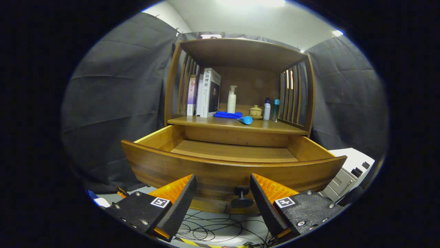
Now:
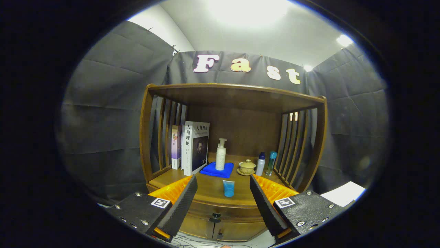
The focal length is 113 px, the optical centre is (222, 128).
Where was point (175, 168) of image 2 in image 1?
[190, 115]
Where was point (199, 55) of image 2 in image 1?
[202, 35]
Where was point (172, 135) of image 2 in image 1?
[190, 82]
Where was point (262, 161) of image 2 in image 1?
[268, 105]
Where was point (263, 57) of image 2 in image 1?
[260, 37]
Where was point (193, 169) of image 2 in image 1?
[209, 111]
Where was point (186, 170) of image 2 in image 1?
[203, 111]
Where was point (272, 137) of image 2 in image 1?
[274, 92]
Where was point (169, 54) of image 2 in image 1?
[173, 35]
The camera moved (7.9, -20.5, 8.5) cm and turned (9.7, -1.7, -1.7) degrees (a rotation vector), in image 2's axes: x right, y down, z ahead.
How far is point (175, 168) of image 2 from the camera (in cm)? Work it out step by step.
In image 1: (190, 115)
Lens distortion: too large to triangulate
Estimated depth ≈ 46.2 cm
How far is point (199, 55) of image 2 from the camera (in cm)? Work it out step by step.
In image 1: (202, 35)
Lens distortion: too large to triangulate
Estimated depth ≈ 100.4 cm
